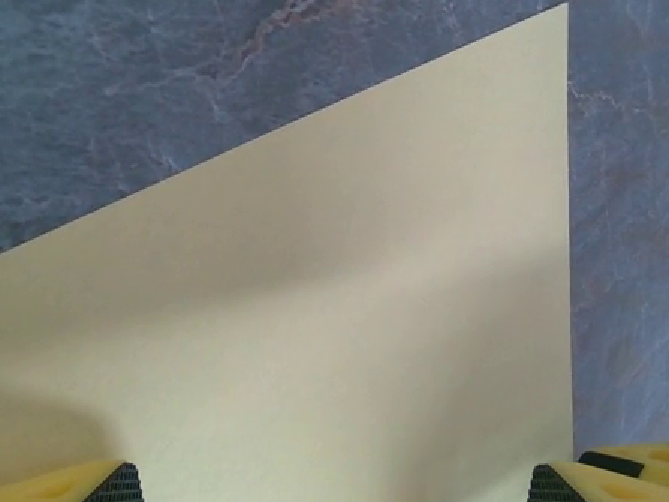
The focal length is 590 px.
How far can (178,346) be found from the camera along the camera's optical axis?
97mm

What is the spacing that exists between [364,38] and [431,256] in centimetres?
5.3

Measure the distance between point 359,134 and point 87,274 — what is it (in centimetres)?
5.8

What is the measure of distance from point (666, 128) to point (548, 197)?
0.286 feet

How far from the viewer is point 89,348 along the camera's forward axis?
87mm

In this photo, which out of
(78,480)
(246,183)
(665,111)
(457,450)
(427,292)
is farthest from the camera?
(665,111)

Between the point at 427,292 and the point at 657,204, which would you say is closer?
the point at 427,292

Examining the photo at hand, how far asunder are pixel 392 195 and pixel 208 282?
0.046 metres

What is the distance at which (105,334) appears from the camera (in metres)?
0.088

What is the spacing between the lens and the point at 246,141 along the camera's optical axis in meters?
0.098

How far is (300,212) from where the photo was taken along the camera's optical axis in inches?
4.30

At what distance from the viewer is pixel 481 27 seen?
0.135 m

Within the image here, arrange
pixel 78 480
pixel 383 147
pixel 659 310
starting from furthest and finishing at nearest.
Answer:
pixel 659 310
pixel 383 147
pixel 78 480

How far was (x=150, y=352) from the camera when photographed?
94 millimetres

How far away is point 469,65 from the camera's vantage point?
0.135 meters

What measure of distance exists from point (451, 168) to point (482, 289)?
3.8 centimetres

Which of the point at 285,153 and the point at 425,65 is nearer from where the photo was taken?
the point at 285,153

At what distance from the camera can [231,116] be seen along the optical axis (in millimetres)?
95

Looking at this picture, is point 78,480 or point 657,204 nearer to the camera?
point 78,480

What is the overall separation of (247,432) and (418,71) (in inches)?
3.17

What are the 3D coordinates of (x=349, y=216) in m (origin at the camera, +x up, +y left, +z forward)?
(0.007, -0.003, 0.119)

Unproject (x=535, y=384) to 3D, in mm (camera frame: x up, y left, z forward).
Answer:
(-44, -67, 195)

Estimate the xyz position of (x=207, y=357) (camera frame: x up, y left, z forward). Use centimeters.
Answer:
(-1.9, 2.2, 10.2)
